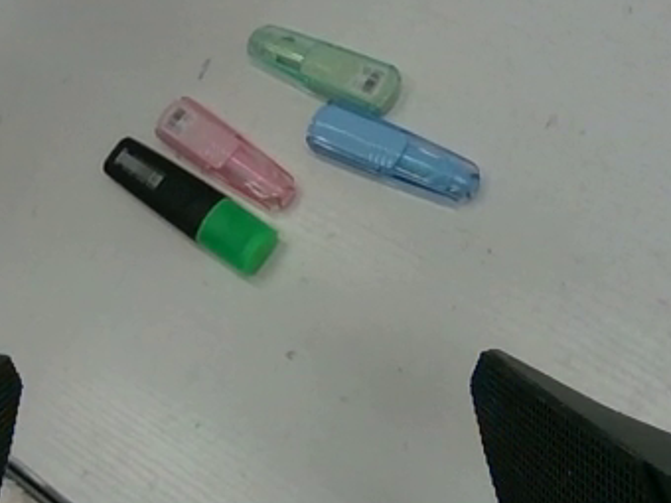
<question>How far is the spot at pixel (141, 42) from where the picture was taken?
a: 102 millimeters
b: 429 millimeters
c: 880 millimeters
d: 209 millimeters</question>
<answer>b</answer>
<question>In this picture, how far from the camera is the spot at pixel (478, 70)?
a: 381 millimeters
b: 617 millimeters
c: 999 millimeters
d: 1617 millimeters</question>
<answer>a</answer>
<question>If you measured straight from the spot at pixel (141, 42) to the spot at pixel (583, 417) with a ruler, what would you get?
a: 703 millimeters
b: 377 millimeters</question>
<answer>b</answer>
<question>What's the distance from my viewpoint to the spot at pixel (58, 249)?
a: 99 millimeters
b: 399 millimeters
c: 157 millimeters
d: 251 millimeters</question>
<answer>b</answer>
